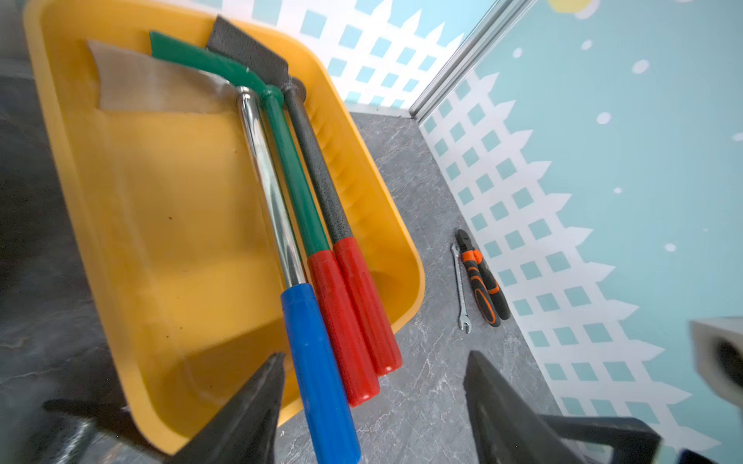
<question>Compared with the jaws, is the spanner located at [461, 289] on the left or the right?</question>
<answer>right</answer>
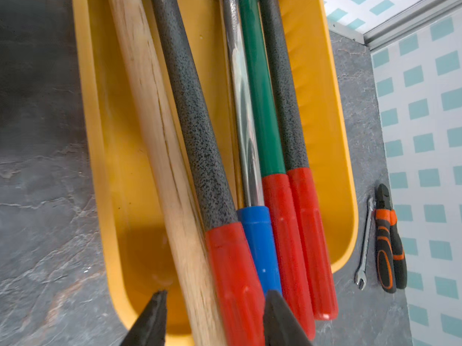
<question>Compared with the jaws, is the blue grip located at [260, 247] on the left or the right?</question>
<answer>right</answer>
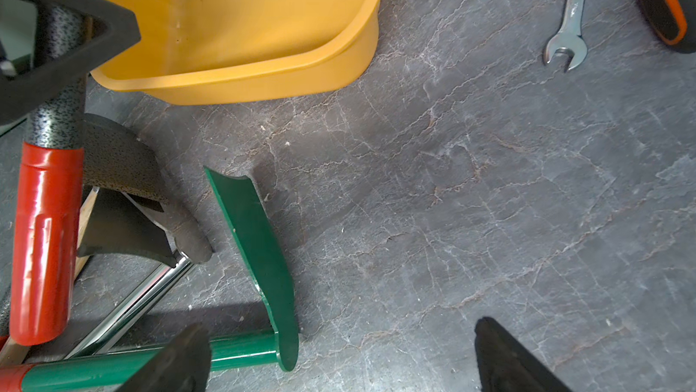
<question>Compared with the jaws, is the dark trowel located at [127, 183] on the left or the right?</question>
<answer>left</answer>
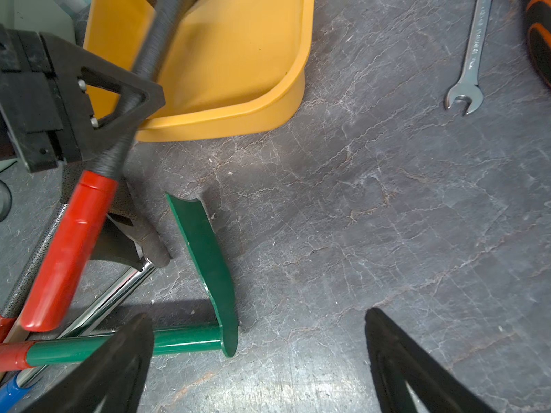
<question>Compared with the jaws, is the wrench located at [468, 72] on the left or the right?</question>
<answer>right</answer>
